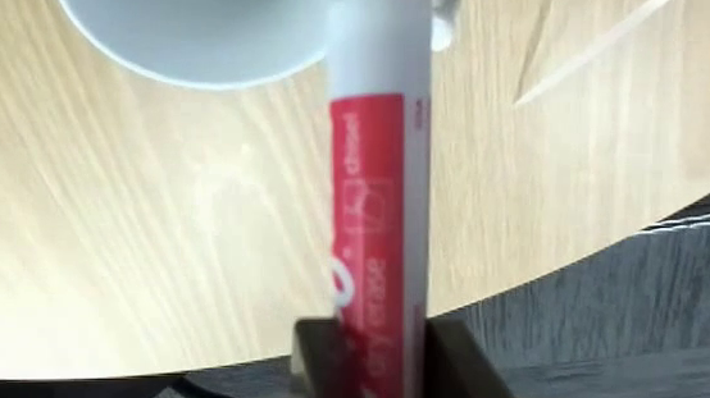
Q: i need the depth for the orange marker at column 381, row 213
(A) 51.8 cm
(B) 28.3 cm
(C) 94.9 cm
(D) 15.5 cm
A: D
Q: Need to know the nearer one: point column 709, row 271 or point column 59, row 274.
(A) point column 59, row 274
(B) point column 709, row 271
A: A
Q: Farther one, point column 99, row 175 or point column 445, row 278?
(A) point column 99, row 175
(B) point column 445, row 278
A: B
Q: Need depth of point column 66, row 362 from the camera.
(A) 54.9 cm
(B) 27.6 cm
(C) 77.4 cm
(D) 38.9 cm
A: A
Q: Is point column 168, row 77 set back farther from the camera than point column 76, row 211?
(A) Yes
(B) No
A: B
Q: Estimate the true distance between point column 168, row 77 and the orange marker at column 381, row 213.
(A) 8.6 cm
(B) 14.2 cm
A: B
